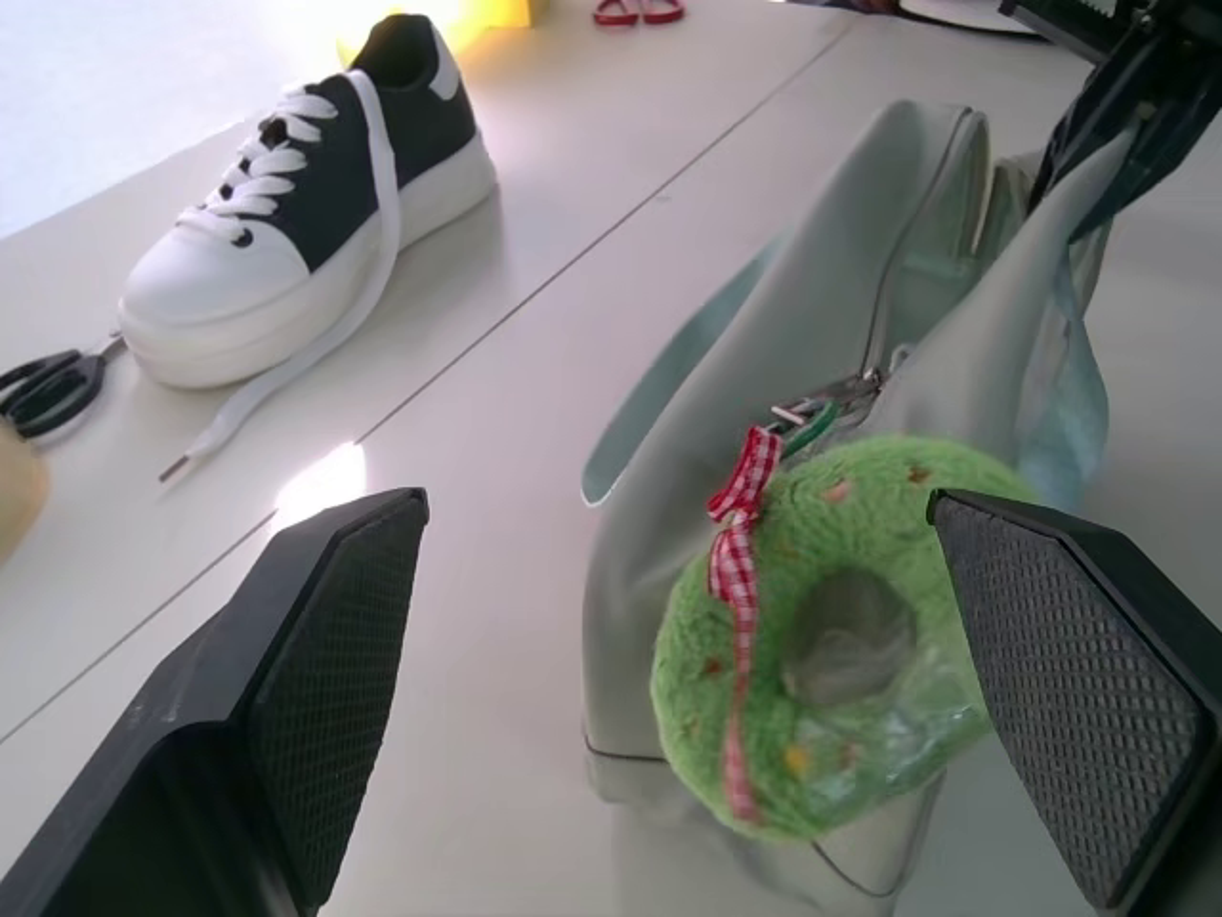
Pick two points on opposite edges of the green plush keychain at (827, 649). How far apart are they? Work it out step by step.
Real size ≈ 6.7 cm
Endpoints: (791, 836), (870, 437)
Size in pixels = √((870 - 791)² + (836 - 437)²) = 407 px
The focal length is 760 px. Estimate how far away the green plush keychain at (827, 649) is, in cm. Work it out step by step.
Depth = focal length · real size / size in pixels = 760 · 6.7 / 407 = 12.5 cm
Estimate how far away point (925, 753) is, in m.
0.117
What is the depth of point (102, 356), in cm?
40.6
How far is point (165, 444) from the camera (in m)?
0.367
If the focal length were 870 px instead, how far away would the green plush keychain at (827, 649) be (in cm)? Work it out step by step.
Depth = focal length · real size / size in pixels = 870 · 6.7 / 407 = 14.3 cm
